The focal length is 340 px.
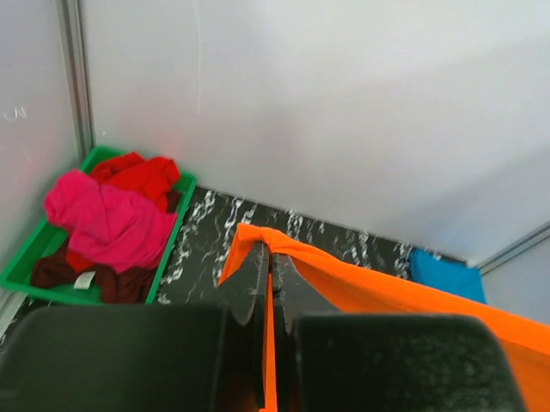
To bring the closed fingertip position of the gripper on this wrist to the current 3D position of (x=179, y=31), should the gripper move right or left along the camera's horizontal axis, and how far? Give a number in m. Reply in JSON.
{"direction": "left", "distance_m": 0.168}

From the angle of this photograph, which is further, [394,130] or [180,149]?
[180,149]

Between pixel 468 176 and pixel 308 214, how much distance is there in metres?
0.410

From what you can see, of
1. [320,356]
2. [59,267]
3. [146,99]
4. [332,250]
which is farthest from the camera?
[332,250]

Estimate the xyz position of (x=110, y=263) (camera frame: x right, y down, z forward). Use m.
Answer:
(-0.304, 0.101, 0.611)

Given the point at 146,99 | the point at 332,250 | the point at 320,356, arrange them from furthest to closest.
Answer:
the point at 332,250, the point at 146,99, the point at 320,356

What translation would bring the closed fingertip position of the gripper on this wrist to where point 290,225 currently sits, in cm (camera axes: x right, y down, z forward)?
(3.9, 2.4, 75.9)

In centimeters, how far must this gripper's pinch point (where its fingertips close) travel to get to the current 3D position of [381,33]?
55.0

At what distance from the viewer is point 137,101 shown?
69.8 cm

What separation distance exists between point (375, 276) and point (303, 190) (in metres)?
0.731

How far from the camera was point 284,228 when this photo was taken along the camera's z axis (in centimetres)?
89.6

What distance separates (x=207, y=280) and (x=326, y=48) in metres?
0.522

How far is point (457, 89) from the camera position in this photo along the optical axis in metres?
0.628

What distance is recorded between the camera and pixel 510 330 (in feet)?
0.482

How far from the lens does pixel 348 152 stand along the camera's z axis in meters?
0.763

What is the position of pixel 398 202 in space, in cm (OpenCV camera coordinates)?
(32.1, -1.9, 88.0)

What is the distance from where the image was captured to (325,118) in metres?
0.700

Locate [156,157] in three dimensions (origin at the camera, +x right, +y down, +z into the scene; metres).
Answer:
(-0.286, -0.124, 0.802)

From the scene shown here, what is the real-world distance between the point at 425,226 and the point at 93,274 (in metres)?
0.841

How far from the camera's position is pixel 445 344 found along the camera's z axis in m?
0.032

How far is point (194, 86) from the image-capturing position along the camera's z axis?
26.06 inches

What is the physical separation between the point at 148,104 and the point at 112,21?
166mm

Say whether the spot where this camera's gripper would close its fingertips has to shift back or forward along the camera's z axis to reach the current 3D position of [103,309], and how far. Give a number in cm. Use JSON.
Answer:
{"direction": "back", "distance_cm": 11.4}

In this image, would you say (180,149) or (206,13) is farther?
(180,149)

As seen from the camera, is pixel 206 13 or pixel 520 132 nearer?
pixel 206 13

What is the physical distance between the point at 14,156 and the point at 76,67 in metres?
0.208

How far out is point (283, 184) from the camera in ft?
2.814
